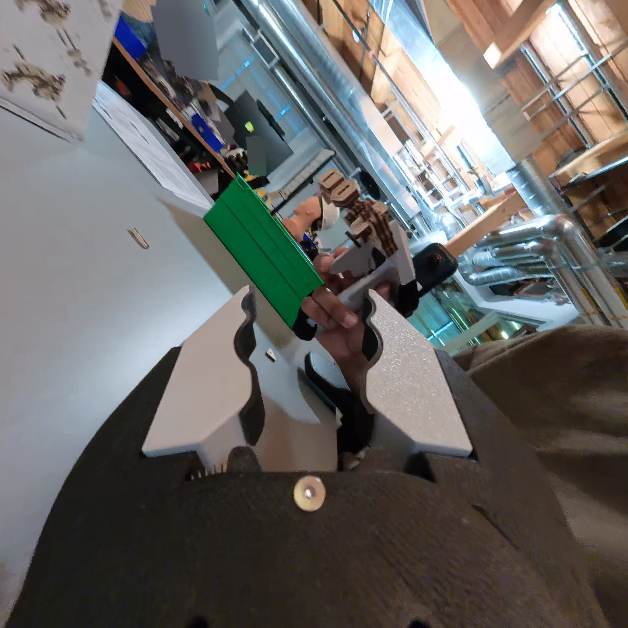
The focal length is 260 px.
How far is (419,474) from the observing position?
6.4cm

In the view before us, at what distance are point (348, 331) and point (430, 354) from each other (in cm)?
20.5

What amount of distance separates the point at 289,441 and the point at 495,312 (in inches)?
170.89

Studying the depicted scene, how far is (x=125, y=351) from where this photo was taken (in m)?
0.152

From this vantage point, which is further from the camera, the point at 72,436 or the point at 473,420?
the point at 72,436

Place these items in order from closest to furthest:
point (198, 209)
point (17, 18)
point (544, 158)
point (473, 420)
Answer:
point (473, 420) < point (17, 18) < point (198, 209) < point (544, 158)

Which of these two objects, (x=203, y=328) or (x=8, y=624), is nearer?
(x=8, y=624)

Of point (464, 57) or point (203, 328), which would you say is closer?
point (203, 328)

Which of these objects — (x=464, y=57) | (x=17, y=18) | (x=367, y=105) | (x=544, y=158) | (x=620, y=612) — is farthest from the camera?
(x=367, y=105)

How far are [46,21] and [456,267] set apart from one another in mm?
422

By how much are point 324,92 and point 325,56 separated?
608 millimetres

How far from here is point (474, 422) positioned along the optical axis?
0.067m

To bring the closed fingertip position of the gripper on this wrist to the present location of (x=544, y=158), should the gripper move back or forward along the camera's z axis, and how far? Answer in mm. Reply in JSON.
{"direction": "forward", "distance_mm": 2487}

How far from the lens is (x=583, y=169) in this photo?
7.334 ft

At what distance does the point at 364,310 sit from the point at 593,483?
0.775 feet

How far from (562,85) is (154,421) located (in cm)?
372.8

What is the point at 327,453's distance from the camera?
28.5 cm

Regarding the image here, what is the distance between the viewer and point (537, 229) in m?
2.219

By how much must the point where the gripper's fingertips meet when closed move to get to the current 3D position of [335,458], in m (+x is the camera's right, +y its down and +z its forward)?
(0.024, 0.174, 0.139)

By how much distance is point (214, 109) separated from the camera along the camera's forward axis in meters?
2.483

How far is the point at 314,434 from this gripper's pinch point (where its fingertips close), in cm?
20.0

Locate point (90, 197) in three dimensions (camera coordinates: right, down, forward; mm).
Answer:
(-190, -99, 223)

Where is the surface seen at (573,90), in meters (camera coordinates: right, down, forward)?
(2.226, -1.923, 2.263)

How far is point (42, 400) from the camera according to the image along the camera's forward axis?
0.341 ft

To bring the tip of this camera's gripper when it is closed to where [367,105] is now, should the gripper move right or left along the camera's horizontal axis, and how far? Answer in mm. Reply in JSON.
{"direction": "right", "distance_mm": 856}

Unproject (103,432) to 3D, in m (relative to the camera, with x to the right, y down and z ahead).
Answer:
(-0.051, 0.029, 0.064)

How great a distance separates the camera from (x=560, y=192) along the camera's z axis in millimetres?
2378
